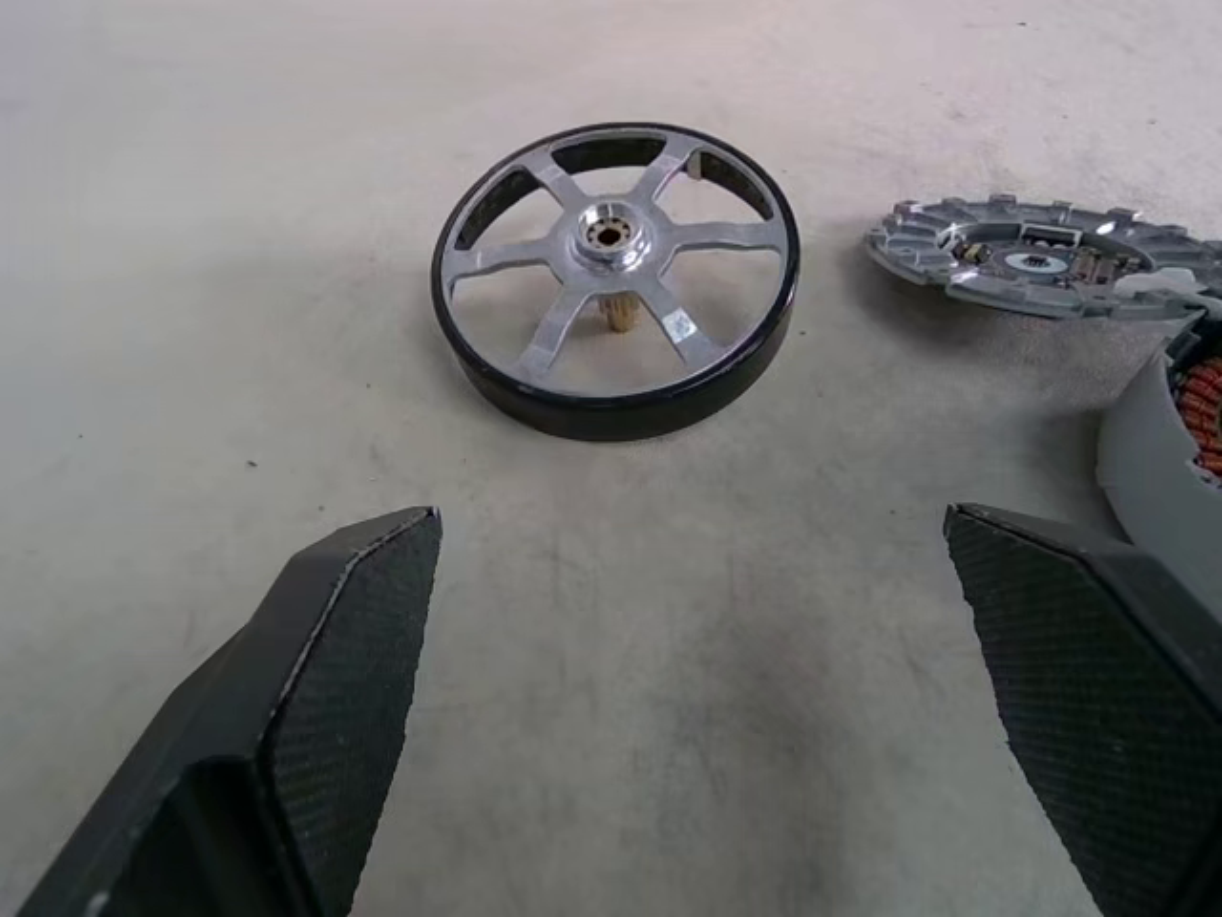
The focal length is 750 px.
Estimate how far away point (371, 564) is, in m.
0.076
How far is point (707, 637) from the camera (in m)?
0.131
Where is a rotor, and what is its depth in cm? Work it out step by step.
Position in the image: (613, 279)
Opposite edges: (430, 282), (795, 282)
Size in the image = 795 - 430 = 365 px
Actual size ≈ 7.4 cm
Depth = focal length * actual size / size in the image = 750 * 7.4 / 365 = 15.2 cm
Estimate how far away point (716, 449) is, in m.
0.153
